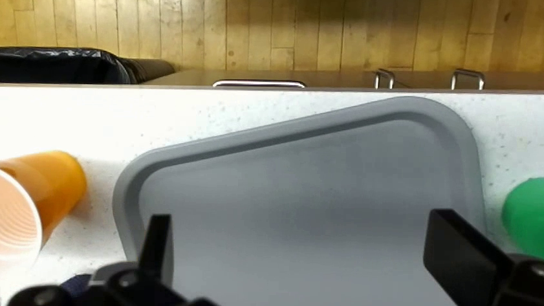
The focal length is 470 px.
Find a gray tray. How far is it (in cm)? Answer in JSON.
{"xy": [299, 198], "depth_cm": 41.0}
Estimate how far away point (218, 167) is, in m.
0.414
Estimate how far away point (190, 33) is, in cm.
123.1
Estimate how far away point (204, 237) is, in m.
0.435
